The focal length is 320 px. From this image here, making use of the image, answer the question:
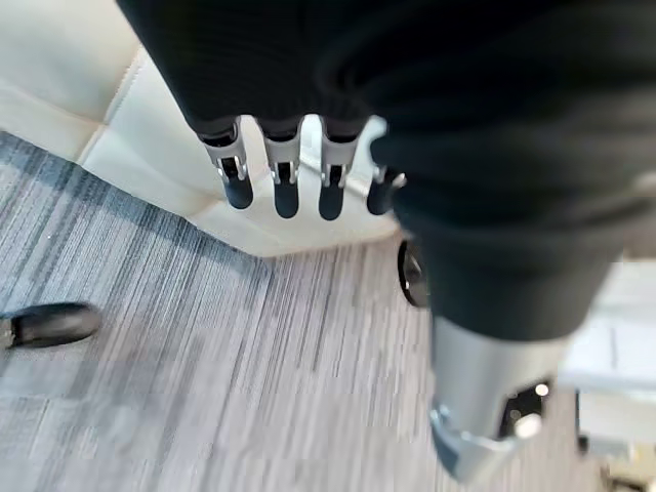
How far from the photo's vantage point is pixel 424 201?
0.063 meters

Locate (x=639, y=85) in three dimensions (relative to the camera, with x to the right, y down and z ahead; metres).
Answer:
(0.041, -0.024, 0.043)

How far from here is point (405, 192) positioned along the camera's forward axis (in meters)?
0.068

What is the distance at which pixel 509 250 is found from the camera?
0.057 m

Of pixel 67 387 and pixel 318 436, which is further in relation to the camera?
pixel 318 436

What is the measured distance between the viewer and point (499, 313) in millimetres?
64

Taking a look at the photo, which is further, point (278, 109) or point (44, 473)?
point (44, 473)

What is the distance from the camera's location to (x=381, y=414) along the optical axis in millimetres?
1087

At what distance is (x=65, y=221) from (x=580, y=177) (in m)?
0.687

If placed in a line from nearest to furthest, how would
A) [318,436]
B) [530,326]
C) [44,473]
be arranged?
[530,326]
[44,473]
[318,436]

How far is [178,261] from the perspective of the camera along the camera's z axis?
2.129ft

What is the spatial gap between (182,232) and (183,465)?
18.28 inches

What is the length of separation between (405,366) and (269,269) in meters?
0.692

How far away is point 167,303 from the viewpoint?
632 mm

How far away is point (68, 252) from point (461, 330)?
660 millimetres

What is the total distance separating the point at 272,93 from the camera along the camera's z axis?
7.6 cm

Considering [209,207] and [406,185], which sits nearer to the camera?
[406,185]

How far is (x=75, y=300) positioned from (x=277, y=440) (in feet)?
1.749

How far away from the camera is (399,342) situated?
46.05 inches

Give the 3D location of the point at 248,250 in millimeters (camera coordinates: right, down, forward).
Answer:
(-194, -33, 722)

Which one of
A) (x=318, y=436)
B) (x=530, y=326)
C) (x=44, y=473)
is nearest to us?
(x=530, y=326)

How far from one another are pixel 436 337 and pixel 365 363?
99.8cm

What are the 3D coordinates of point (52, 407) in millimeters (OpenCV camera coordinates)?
(-447, 226, 508)
